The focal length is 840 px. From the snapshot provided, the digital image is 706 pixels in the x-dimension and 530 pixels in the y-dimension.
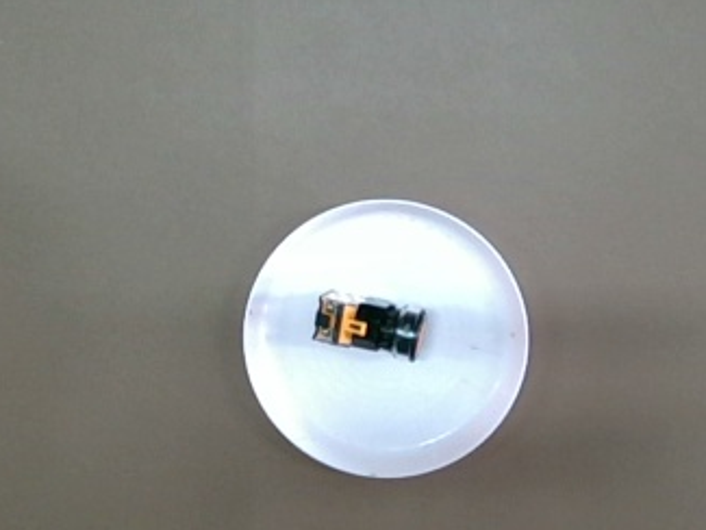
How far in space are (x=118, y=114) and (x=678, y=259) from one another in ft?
1.233

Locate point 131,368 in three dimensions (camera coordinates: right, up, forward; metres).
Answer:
(-0.149, -0.071, 0.583)

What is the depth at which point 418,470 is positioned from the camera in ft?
1.829

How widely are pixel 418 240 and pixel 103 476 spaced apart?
0.275 metres

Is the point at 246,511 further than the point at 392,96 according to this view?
Yes

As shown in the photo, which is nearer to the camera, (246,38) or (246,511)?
(246,38)

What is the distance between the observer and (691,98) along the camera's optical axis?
20.88 inches

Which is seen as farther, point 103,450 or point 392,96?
point 103,450

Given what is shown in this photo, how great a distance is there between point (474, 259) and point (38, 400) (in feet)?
1.026

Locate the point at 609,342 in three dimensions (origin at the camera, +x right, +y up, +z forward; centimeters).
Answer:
(17.3, -5.2, 55.2)

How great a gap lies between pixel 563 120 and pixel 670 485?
0.858 feet

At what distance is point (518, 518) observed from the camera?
570 mm

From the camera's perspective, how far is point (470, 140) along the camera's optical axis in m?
0.546

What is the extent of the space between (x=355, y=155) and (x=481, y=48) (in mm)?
104

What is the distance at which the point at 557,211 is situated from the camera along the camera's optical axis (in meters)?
0.546

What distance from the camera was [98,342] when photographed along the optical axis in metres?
0.583

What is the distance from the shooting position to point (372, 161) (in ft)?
1.815

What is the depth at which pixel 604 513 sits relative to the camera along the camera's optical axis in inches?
22.23

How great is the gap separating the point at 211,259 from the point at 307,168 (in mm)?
88

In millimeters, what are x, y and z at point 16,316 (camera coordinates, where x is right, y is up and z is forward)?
(-224, -35, 585)

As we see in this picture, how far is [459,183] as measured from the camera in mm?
549
